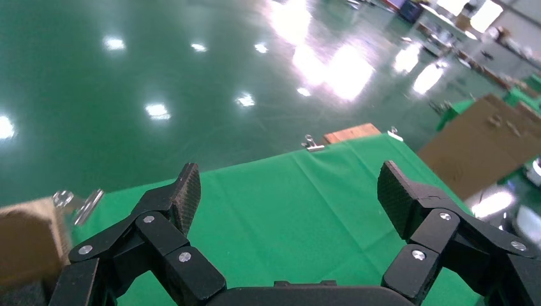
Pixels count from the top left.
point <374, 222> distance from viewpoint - 81.9 centimetres.
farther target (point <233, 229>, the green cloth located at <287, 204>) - The green cloth located at <287, 204>.
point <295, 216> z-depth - 71.1 centimetres.
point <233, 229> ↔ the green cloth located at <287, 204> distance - 16.9 centimetres.
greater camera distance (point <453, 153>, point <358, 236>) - Point <453, 153>.
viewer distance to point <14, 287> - 35.8 centimetres.
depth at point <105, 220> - 52.4 centimetres.
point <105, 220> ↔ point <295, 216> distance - 42.2 centimetres.
